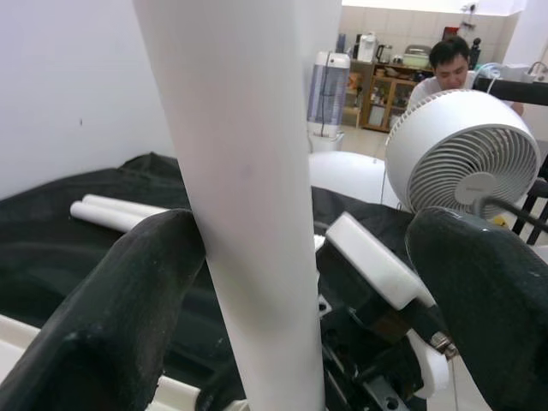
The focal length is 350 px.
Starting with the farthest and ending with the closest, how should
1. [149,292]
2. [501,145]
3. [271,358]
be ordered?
[501,145] → [271,358] → [149,292]

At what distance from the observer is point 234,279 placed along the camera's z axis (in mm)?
95

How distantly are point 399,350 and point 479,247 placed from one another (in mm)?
95

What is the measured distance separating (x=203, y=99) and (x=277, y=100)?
1.6 centimetres

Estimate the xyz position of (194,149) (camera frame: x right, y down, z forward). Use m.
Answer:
(-0.020, -0.012, 0.079)

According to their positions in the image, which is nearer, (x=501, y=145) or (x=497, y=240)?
(x=497, y=240)

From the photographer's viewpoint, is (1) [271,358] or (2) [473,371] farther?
(1) [271,358]

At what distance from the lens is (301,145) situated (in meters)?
0.085

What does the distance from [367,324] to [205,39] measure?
12.4 cm

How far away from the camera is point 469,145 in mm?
752

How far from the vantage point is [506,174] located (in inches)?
31.62

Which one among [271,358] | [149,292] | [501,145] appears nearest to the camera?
[149,292]

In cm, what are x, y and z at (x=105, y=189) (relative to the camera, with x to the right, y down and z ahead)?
(-36.2, -2.6, 71.0)

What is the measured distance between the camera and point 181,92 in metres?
0.073

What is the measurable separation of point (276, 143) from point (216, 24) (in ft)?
0.089

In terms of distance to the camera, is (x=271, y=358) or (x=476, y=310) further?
(x=271, y=358)

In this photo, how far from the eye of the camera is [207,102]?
7.2 centimetres

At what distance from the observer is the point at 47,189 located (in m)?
0.589

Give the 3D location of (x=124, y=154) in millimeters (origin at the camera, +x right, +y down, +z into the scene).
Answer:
(-340, -104, 747)

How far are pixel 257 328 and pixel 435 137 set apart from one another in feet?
2.479

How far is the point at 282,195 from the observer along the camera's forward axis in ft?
0.280

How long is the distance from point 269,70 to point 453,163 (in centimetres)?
82.4

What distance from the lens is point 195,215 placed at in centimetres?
9.2
